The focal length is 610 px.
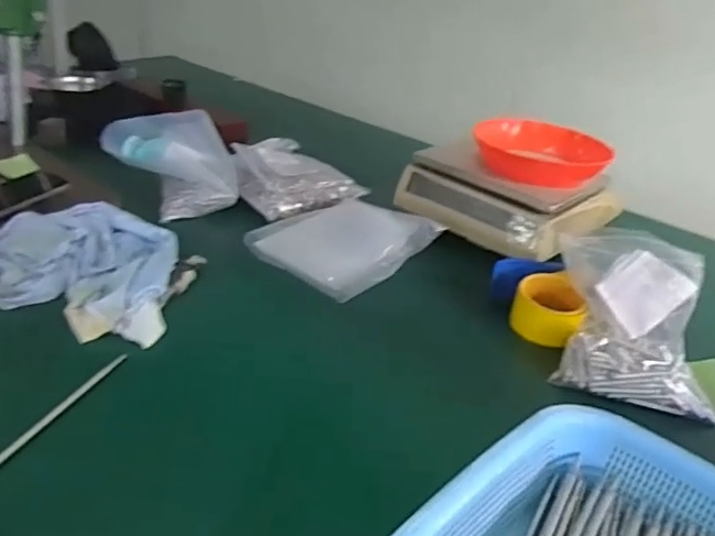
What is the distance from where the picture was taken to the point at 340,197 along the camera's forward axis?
102.6 centimetres

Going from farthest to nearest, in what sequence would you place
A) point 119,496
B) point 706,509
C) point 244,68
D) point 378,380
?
1. point 244,68
2. point 378,380
3. point 119,496
4. point 706,509

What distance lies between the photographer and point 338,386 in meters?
0.638

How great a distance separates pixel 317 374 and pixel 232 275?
8.44 inches

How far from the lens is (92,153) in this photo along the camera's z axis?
1.032m

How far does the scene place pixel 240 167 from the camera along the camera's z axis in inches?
38.16

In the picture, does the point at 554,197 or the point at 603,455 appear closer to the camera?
the point at 603,455

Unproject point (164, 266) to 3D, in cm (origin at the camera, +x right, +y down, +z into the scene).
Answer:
(-23.5, -0.1, 73.6)

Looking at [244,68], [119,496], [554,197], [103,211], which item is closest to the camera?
[119,496]

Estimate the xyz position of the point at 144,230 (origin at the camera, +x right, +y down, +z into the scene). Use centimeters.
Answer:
(-28.3, -5.0, 79.9)

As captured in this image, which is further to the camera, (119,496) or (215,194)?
(215,194)

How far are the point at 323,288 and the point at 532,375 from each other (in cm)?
26.8

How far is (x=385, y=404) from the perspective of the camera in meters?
0.644

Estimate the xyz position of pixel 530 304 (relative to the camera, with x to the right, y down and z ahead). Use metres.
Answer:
(0.212, 0.044, 0.773)

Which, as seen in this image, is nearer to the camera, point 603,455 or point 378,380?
point 603,455

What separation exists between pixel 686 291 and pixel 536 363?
0.205 meters

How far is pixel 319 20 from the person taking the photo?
1.869 m

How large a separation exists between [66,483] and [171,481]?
0.368ft

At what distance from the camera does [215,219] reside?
3.069 ft

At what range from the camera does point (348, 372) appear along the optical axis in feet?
2.156

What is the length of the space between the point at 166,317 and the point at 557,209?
551 millimetres

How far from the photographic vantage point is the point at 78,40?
1393mm

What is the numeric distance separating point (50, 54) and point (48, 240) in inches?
30.75
